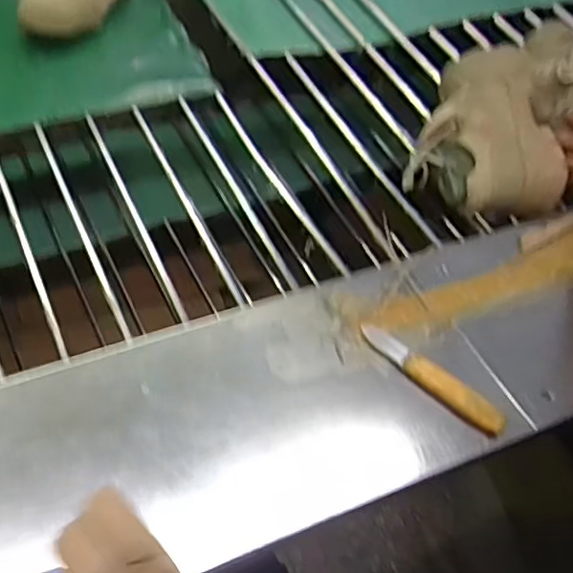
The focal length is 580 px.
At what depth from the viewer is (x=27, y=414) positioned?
490mm

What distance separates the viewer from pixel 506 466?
1779 mm

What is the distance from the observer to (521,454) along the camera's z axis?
1727 mm

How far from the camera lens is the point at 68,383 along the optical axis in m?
0.517

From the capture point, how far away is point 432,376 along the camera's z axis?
0.603 m

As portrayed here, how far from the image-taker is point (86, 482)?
0.459 m

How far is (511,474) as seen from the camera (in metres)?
1.771

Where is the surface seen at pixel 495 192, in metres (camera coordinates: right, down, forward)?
(0.238, -0.096, 0.793)

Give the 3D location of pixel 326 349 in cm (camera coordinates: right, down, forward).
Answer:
(3.4, 7.4, 61.4)

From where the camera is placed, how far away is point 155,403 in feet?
1.729

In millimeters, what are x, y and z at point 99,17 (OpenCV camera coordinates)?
(-299, -395, 940)

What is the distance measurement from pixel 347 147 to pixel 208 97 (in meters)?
0.217

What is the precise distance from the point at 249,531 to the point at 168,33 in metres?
0.813

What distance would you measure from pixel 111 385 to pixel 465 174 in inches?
20.55

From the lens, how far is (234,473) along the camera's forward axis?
0.502 metres

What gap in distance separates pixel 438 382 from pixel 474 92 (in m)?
0.430
